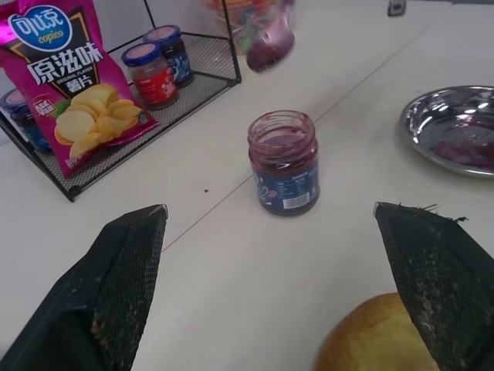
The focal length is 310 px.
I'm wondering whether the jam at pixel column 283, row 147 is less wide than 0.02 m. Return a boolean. false
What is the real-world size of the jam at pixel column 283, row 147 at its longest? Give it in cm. The span of the jam at pixel column 283, row 147 along its longest direction is 8.8 cm.
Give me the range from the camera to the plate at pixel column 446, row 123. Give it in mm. The estimated depth of the plate at pixel column 446, row 123 from the camera is 313 mm.
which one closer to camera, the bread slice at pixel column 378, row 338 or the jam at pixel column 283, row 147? Out of the bread slice at pixel column 378, row 338 and the jam at pixel column 283, row 147, closest to the camera is the bread slice.
